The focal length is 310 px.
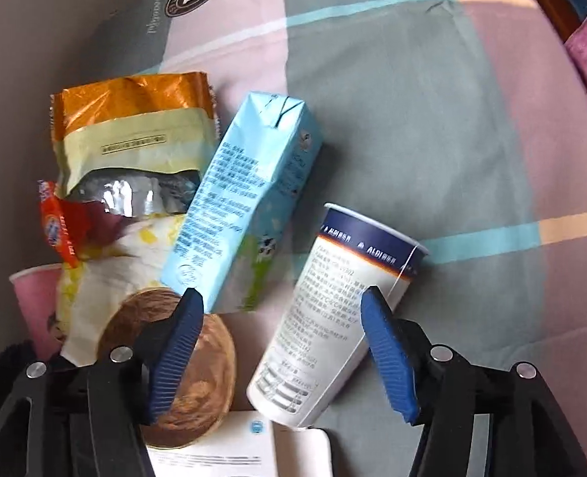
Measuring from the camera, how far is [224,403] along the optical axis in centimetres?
15.7

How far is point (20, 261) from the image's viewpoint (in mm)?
278

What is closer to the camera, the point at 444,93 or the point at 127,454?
the point at 127,454

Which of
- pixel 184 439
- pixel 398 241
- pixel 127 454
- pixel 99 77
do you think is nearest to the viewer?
pixel 127 454

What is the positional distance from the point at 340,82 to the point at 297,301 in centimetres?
15.4

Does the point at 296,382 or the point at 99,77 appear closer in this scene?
the point at 296,382

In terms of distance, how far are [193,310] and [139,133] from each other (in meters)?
0.127

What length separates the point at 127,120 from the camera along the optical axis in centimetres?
16.8

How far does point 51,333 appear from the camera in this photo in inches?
7.42

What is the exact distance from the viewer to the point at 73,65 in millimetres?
319

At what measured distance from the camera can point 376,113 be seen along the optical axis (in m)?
0.189

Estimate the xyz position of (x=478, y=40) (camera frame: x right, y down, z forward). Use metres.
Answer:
(0.147, -0.150, 0.172)

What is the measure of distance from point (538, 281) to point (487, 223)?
0.169ft

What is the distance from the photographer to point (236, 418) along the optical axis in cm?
16.8

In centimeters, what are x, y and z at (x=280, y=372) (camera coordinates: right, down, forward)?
(-0.6, 6.5, 14.1)

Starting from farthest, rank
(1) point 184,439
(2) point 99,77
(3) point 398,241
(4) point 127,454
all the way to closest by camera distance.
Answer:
(2) point 99,77, (1) point 184,439, (3) point 398,241, (4) point 127,454

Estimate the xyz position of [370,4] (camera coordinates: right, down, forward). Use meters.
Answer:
(0.068, -0.196, 0.202)

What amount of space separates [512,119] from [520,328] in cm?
13.5

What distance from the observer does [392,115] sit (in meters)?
0.185

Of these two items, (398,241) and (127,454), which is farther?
(398,241)

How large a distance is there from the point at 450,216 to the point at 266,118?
0.120 metres

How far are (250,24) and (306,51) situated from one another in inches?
2.87

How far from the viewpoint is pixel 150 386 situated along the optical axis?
0.070 m
